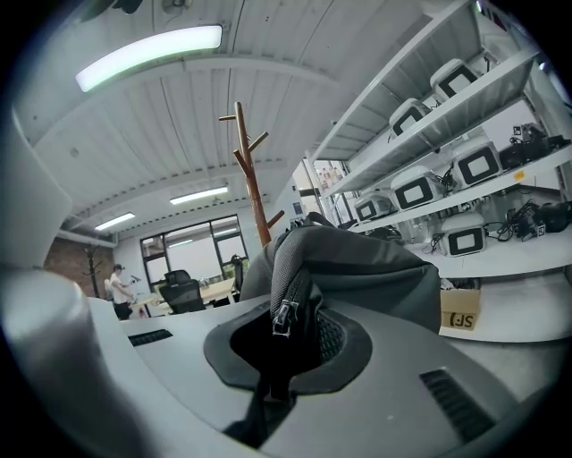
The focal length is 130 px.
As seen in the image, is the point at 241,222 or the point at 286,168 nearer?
the point at 286,168

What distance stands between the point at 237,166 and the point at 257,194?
253.3 cm

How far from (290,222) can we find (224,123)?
3468 mm

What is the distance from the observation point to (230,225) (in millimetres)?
4191

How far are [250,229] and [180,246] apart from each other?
7.697 ft

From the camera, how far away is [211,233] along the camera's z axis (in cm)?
388.8

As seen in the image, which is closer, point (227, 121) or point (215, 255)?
point (227, 121)

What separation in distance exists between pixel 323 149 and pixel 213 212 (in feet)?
12.77

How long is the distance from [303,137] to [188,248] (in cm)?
435.3

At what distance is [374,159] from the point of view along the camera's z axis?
73.6 centimetres

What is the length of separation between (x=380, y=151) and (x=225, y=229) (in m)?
4.39

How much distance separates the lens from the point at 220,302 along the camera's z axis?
5.496 feet

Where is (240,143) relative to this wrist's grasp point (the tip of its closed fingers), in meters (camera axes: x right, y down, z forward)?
(-0.173, -0.358, 0.312)

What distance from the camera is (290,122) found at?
1.85 metres

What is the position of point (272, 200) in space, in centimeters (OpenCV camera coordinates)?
(-66.3, -97.0, 458.3)

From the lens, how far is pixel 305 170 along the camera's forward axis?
18.658ft

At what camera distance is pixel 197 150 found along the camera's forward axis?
1708 mm

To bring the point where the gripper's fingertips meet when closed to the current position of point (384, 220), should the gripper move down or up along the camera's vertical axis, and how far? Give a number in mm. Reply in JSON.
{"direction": "up", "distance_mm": 110}

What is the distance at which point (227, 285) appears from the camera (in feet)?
5.82

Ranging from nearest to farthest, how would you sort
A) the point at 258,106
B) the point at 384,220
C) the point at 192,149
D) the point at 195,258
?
the point at 384,220 < the point at 258,106 < the point at 192,149 < the point at 195,258

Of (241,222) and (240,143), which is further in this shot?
(241,222)

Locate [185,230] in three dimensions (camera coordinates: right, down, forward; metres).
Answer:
(-3.361, 0.048, 3.645)

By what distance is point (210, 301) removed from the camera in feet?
5.04

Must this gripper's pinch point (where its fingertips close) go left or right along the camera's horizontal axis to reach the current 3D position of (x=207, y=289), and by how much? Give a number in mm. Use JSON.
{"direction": "left", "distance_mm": 1252}

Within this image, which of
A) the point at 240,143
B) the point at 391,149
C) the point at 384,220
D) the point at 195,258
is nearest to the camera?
the point at 240,143

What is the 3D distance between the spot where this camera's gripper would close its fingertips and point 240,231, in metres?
4.33

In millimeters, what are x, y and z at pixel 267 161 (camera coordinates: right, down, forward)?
(-510, -1453, 2709)
